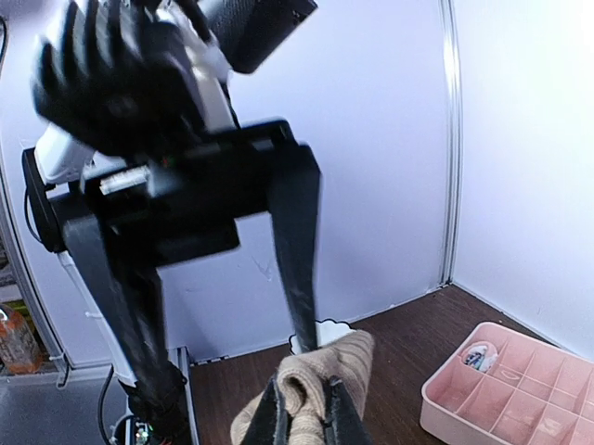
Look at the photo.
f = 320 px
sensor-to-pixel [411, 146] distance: 69.6 centimeters.
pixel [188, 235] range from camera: 12.7 centimeters.
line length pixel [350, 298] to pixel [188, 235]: 67.5 centimeters.
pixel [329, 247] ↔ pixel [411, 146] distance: 30.7 centimeters.
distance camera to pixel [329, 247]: 69.0 centimeters.
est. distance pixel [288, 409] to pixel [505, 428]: 50.6 centimeters.
